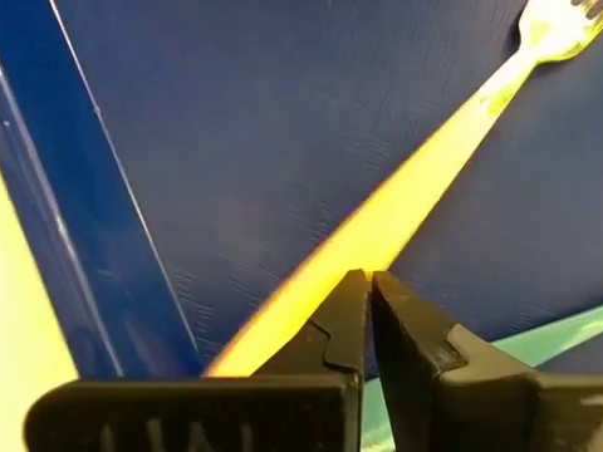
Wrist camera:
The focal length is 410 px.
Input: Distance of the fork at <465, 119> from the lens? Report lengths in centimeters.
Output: Approx. 12.2 centimeters.
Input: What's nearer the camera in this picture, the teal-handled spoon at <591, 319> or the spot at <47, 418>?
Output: The spot at <47, 418>.
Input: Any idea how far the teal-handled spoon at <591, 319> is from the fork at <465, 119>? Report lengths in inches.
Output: Approx. 2.9 inches.
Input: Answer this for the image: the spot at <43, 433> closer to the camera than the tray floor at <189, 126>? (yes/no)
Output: Yes.
